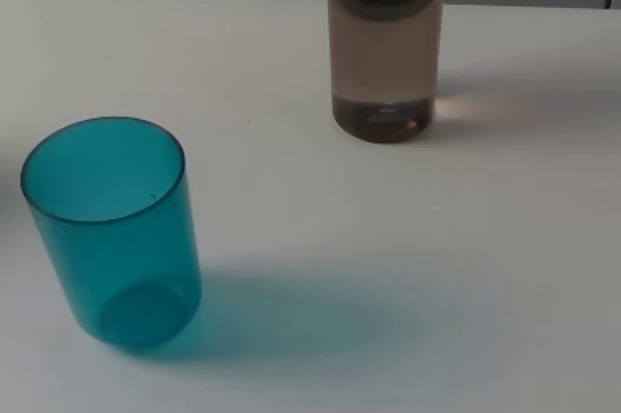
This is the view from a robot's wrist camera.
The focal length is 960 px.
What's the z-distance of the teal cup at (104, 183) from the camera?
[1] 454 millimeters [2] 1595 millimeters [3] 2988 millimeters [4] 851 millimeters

1

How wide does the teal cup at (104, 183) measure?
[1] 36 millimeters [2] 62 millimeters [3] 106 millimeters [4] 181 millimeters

2

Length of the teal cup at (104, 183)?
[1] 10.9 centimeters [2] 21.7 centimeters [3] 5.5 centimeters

1

